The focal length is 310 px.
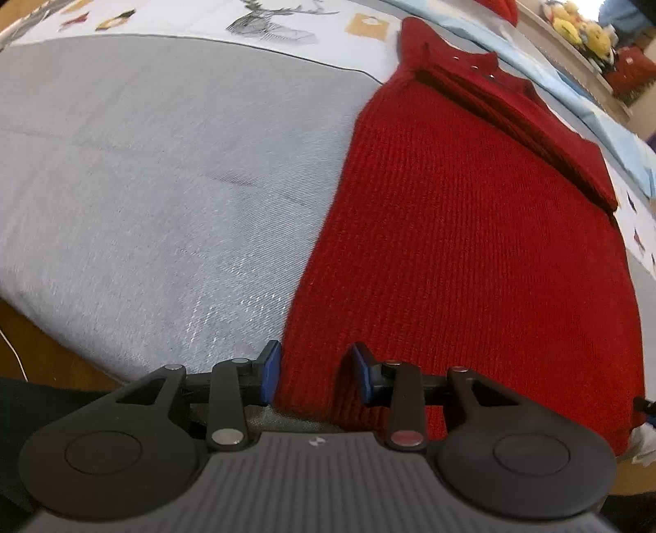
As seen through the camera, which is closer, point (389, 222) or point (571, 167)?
point (389, 222)

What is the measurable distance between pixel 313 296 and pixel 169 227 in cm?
10.0

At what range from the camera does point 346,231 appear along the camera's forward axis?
0.639ft

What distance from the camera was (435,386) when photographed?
0.304ft

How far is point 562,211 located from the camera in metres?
0.264

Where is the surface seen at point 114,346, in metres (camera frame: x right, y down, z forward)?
(-0.116, 0.041, 0.141)

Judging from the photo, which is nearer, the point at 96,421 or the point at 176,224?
the point at 96,421

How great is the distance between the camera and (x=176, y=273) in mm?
166

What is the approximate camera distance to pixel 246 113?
0.732 ft

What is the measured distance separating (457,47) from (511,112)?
0.265 metres

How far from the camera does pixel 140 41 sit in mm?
242

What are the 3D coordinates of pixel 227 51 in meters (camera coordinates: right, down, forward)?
(-0.099, -0.242, 0.255)

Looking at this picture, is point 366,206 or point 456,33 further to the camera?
point 456,33

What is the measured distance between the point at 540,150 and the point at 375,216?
0.962 feet

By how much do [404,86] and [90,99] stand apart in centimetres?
32.9

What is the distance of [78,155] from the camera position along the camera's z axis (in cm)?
17.6

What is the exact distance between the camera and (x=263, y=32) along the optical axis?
0.284m

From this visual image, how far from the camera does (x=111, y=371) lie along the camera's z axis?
0.139 m

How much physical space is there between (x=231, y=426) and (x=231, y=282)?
11.6 centimetres

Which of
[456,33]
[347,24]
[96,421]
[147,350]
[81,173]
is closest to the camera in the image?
[96,421]

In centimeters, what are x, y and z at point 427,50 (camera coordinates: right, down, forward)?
(14.2, -29.2, 30.0)

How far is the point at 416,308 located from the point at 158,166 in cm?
20.2

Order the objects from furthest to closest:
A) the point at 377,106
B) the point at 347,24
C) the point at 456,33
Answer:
the point at 456,33, the point at 347,24, the point at 377,106
